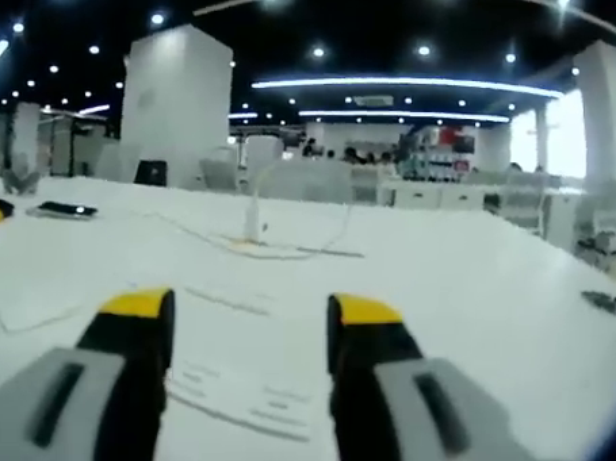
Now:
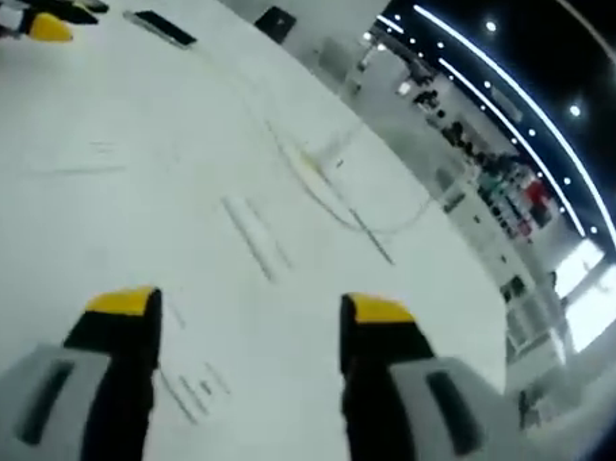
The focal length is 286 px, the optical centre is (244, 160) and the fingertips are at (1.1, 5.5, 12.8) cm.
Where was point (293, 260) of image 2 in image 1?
[273, 295]
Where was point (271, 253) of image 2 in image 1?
[251, 300]
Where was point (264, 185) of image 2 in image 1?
[213, 268]
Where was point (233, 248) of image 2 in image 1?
[217, 312]
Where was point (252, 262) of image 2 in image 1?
[238, 312]
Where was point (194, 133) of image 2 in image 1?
[134, 264]
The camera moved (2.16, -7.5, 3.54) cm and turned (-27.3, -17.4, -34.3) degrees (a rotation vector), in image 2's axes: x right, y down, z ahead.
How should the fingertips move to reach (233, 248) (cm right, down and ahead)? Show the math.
Match in image 1: (217, 312)
Lens distortion: too large to triangulate
Depth by eye ≈ 25.7 cm
Right of the camera ≈ -1.0 cm
Down from the camera ≈ 8.1 cm
Offset = (right, down, depth) - fingertips = (-1.0, 8.1, 25.7) - (1.1, 5.5, 12.8) = (-2.1, 2.6, 12.9) cm
If I closed now, would that point be between the fingertips? no
